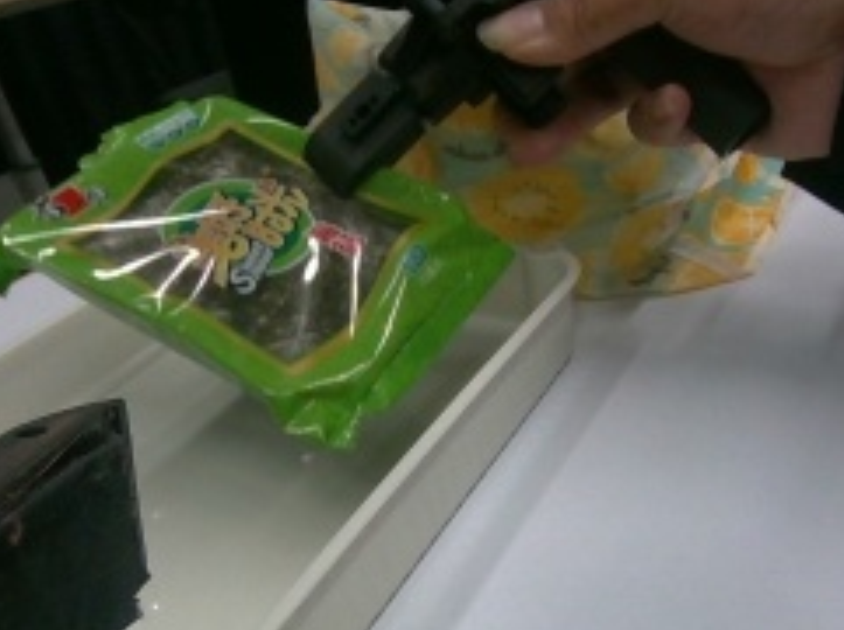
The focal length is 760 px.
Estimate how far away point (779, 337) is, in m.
0.301
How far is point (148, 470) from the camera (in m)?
0.292
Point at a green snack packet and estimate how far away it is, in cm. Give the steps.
Pixel: (302, 288)
Endpoints: (79, 175), (443, 349)
Apparent span = sqrt((443 - 79)^2 + (349 - 175)^2) = 403 px
Actual span: about 14.2 cm
Depth = focal length * actual span / apparent span = 760 * 14.2 / 403 = 26.8 cm
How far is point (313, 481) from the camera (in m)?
0.274
